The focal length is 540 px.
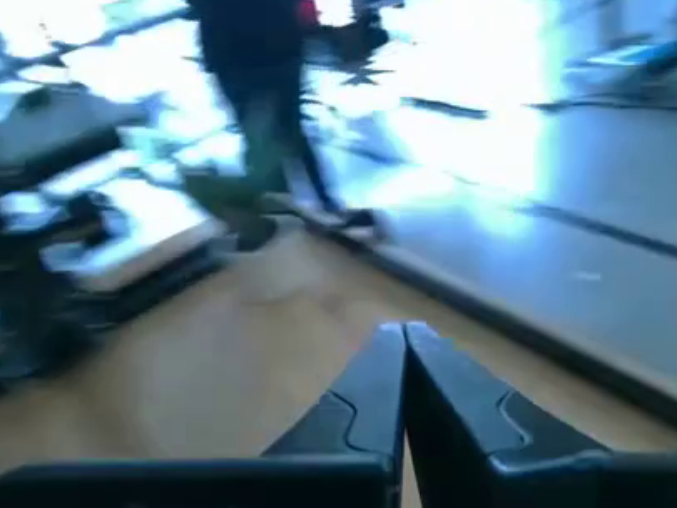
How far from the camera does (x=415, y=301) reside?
649 mm

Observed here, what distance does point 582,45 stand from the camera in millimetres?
2150

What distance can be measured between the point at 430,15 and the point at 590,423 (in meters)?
2.658

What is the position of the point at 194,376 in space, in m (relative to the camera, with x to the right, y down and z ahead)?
(-0.163, 0.139, 0.620)

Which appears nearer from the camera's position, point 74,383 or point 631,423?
point 631,423

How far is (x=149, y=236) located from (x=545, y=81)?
159.2cm

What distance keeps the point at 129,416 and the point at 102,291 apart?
0.272m

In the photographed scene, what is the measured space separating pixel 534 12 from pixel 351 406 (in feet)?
9.516

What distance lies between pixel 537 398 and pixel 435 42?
242.2 centimetres

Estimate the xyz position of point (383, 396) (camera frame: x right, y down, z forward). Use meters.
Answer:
(0.006, 0.019, 0.073)

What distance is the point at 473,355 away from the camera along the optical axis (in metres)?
0.557

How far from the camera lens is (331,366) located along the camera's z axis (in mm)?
581

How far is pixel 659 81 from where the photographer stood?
69.56 inches

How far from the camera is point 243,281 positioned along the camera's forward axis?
2.511 feet

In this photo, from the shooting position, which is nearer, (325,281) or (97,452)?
(97,452)

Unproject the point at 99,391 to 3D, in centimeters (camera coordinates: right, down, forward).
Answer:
(-27.8, 16.1, 63.7)

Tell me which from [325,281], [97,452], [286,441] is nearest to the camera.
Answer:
[286,441]

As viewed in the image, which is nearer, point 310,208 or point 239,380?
point 239,380

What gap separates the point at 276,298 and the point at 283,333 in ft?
0.251

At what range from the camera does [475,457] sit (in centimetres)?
6.1

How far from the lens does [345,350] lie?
600mm

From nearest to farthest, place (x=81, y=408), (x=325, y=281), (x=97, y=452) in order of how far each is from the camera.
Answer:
(x=97, y=452) → (x=81, y=408) → (x=325, y=281)

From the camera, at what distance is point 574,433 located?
0.209 feet
